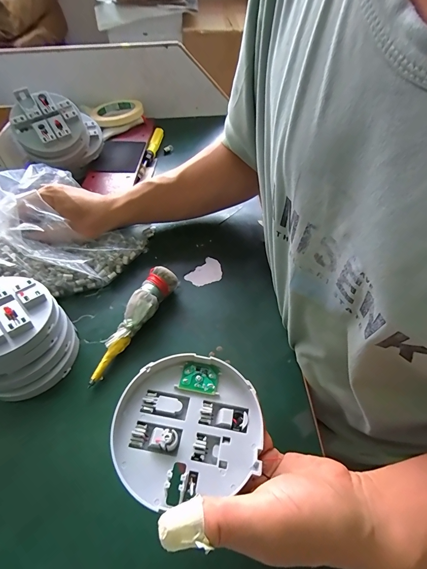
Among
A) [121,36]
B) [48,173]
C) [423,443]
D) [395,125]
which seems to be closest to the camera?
[395,125]

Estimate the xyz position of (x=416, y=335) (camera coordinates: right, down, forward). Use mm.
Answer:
(121, 30, 180)

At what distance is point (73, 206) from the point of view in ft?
1.30

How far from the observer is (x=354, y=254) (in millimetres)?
206

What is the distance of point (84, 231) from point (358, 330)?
34.7cm

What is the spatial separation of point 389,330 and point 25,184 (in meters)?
0.44

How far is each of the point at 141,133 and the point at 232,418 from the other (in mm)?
572

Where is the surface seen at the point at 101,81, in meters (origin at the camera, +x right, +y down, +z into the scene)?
(-0.239, -0.431, 0.643)

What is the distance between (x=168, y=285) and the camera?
0.37 m

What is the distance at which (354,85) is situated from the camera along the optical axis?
165 mm

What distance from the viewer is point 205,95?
0.67 metres

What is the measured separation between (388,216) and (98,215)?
1.143 ft

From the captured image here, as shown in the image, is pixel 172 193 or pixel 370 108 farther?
pixel 172 193

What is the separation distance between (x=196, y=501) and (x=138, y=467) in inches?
2.01

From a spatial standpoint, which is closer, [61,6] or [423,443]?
[423,443]

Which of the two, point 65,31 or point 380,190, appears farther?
point 65,31

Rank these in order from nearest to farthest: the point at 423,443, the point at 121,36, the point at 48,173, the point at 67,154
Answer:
1. the point at 423,443
2. the point at 48,173
3. the point at 67,154
4. the point at 121,36

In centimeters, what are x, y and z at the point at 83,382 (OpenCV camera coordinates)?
(-14.3, 10.8, 33.3)

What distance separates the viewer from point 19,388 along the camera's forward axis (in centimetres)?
30.0

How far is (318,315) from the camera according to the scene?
0.913 feet

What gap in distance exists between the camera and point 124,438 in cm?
21.6

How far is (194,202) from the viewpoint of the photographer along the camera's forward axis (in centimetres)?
43.8

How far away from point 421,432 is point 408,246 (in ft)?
0.70
